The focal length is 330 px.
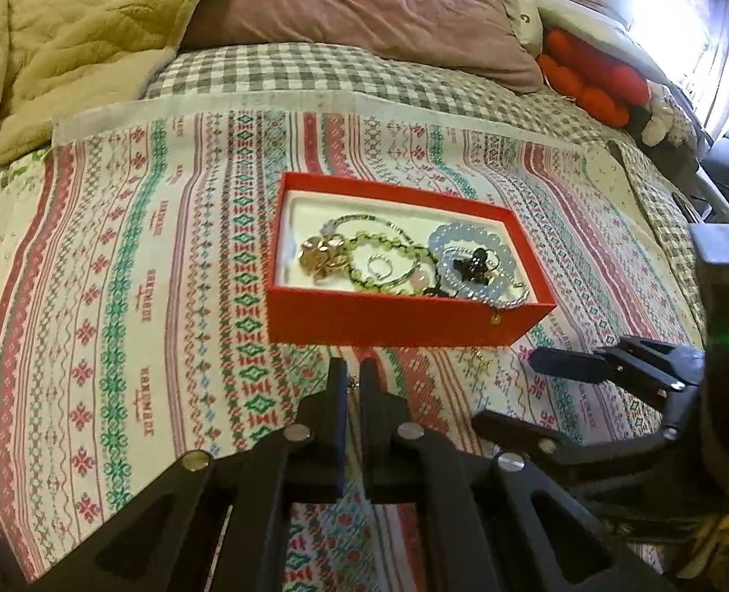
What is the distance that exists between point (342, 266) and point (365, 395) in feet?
0.33

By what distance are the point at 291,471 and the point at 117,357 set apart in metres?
0.15

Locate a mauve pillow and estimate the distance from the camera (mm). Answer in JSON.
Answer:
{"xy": [365, 7], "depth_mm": 414}

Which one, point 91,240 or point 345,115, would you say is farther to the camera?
point 345,115

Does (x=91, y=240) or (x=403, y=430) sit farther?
(x=91, y=240)

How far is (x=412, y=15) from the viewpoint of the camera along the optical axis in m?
0.45

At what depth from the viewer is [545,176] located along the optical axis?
0.39 m

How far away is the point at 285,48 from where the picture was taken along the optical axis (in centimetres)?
36.2

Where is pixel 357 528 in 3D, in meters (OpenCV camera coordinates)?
(-0.002, 0.121, 0.138)

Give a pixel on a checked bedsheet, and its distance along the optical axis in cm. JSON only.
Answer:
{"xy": [343, 70], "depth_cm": 34.4}

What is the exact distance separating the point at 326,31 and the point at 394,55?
133mm

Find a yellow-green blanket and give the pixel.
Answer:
(63, 33)

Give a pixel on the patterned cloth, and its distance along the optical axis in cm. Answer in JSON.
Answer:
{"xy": [152, 282], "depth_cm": 18.2}

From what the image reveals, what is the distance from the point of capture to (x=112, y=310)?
0.16 meters

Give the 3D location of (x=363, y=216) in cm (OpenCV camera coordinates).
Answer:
(-0.1, -5.2, 21.0)

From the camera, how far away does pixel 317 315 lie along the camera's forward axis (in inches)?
6.45

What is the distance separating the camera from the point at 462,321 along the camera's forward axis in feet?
0.60

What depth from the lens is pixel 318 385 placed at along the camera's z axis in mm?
174

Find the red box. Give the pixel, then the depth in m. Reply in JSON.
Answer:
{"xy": [407, 318], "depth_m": 0.174}

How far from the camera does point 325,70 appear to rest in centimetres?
33.5

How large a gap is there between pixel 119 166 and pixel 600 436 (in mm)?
503

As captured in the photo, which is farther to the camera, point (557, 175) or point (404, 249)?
point (557, 175)
